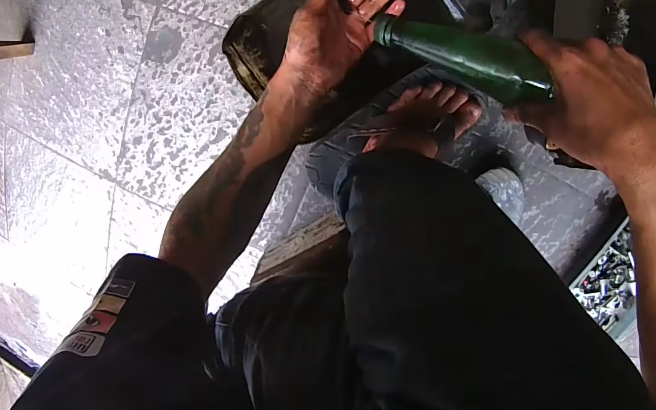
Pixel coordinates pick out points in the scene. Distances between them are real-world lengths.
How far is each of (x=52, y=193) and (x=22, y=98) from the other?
0.188 metres

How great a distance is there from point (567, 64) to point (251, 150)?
273 mm

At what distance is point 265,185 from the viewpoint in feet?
1.199

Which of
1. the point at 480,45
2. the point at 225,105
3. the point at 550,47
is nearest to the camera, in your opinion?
the point at 550,47

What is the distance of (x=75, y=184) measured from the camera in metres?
0.568

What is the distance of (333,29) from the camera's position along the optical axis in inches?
13.91

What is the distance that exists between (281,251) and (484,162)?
320mm

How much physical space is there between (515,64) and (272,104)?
0.720 ft

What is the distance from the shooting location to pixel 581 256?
0.573 metres

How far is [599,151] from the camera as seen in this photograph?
190 millimetres

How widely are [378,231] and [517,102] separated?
0.495ft

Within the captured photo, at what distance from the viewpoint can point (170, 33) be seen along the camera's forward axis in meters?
0.459

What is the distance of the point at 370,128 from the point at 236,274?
33.4cm

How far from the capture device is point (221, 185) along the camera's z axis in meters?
0.342

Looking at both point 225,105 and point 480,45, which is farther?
point 225,105

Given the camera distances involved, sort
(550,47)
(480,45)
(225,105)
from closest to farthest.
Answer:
(550,47) < (480,45) < (225,105)

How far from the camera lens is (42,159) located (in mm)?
550

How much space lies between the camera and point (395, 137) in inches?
17.03

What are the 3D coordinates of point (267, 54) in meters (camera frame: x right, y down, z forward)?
(-0.079, -0.194, 0.460)

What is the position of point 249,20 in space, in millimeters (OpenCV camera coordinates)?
(-99, -231, 431)

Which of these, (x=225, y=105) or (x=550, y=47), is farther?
(x=225, y=105)

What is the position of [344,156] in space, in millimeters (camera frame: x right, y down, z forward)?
(22, -63, 490)
